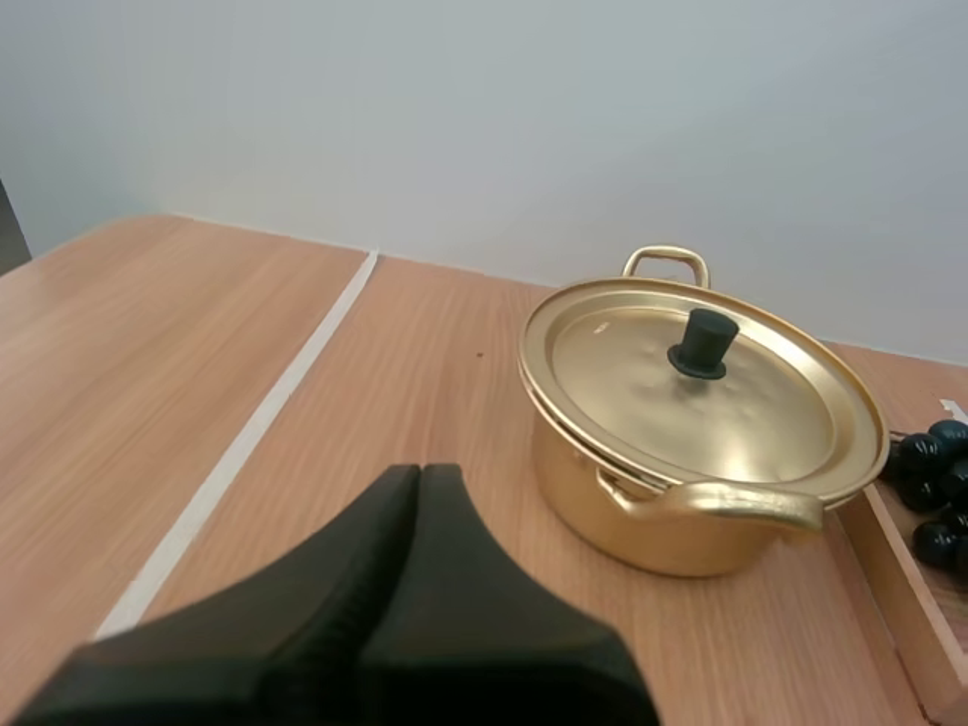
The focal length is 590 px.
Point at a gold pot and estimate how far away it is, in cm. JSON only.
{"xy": [701, 430], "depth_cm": 24.3}
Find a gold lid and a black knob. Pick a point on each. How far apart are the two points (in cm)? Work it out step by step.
Gold lid: pixel (788, 419), depth ≈ 25.8 cm
Black knob: pixel (711, 331), depth ≈ 25.5 cm
Difference across the image ≈ 5.2 cm
Depth difference = 25.8 − 25.5 = 0.3 cm
Distance = √(difference across the image² + depth difference²) = √(5.2² + 0.3²) = 5.2 cm
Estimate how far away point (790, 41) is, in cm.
37.1
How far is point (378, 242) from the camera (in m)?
0.495
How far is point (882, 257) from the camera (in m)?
0.442
